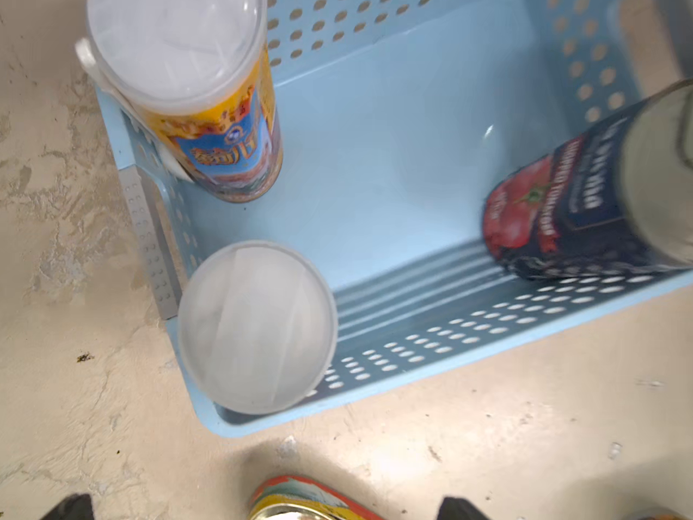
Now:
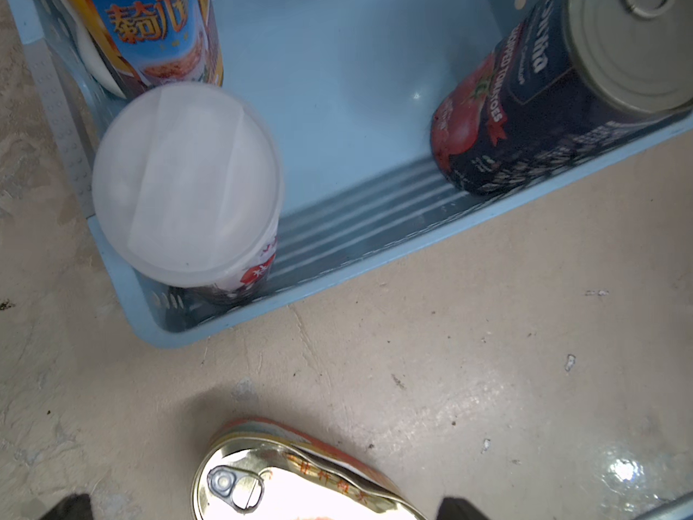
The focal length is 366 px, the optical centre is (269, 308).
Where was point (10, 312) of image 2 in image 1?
[89, 363]
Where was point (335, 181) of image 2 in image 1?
[383, 259]
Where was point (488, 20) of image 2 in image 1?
[550, 101]
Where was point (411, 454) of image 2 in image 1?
out of view
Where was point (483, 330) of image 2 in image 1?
[524, 410]
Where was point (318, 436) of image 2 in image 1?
[354, 497]
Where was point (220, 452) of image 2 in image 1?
[265, 512]
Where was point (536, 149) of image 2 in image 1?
[588, 263]
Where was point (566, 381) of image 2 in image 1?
[609, 469]
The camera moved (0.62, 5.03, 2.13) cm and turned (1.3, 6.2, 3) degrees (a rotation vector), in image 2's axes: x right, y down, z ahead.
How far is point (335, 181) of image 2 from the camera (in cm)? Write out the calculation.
In image 1: (383, 259)
Lens distortion: small, but non-square pixels can throw off triangulation
Depth by eye ≈ 24.5 cm
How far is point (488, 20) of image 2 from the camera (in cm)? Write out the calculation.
In image 1: (550, 101)
Lens distortion: small, but non-square pixels can throw off triangulation
Depth by eye ≈ 25.3 cm
